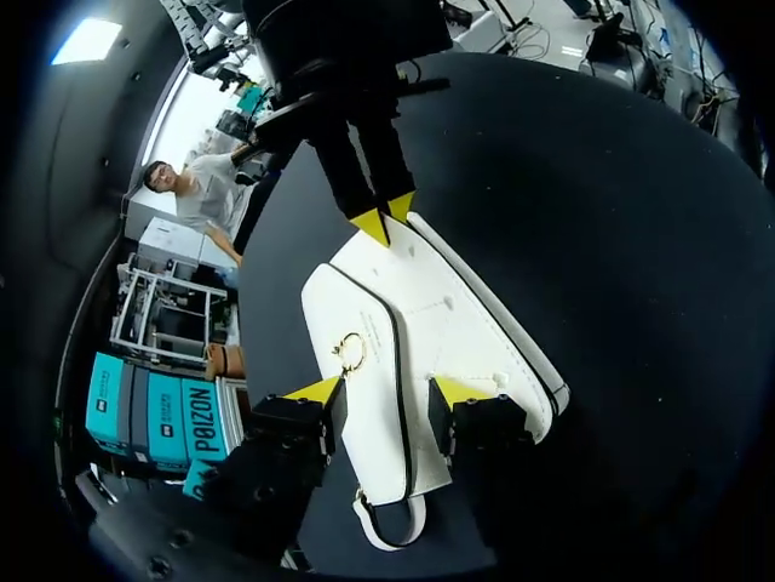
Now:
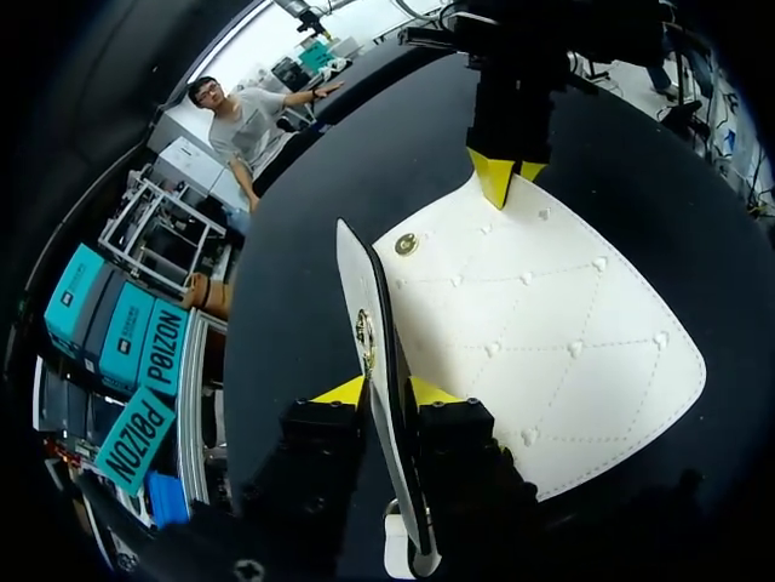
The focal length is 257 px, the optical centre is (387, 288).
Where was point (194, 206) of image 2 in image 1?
[189, 279]
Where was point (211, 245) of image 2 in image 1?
[217, 310]
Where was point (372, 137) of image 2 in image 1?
[307, 186]
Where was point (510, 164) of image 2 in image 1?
[374, 211]
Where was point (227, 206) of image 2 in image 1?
[219, 269]
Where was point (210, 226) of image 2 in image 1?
[210, 292]
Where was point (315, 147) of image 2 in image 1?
[269, 204]
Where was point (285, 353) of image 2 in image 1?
hidden
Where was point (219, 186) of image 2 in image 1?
[205, 252]
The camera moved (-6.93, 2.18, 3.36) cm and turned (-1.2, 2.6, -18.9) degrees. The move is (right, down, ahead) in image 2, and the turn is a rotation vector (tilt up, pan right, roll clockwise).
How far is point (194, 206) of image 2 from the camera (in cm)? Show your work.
In image 1: (189, 279)
Lens distortion: too large to triangulate
Depth by eye ≈ 296.9 cm
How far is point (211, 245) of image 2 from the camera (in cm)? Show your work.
In image 1: (217, 310)
Lens distortion: too large to triangulate
Depth by eye ≈ 315.0 cm
